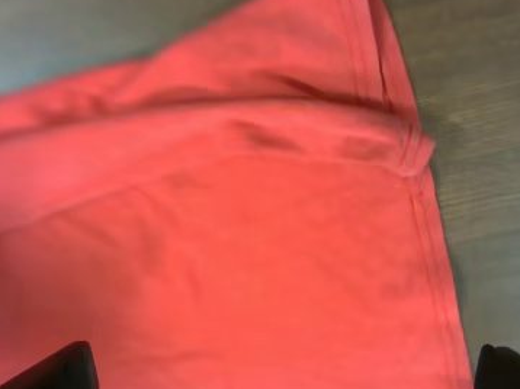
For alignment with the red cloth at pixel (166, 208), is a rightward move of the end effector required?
Nope.
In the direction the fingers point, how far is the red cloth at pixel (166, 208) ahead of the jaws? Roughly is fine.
About 21 centimetres.
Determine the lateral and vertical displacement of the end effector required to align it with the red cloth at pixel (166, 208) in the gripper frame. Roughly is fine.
9 centimetres to the left, 7 centimetres down.
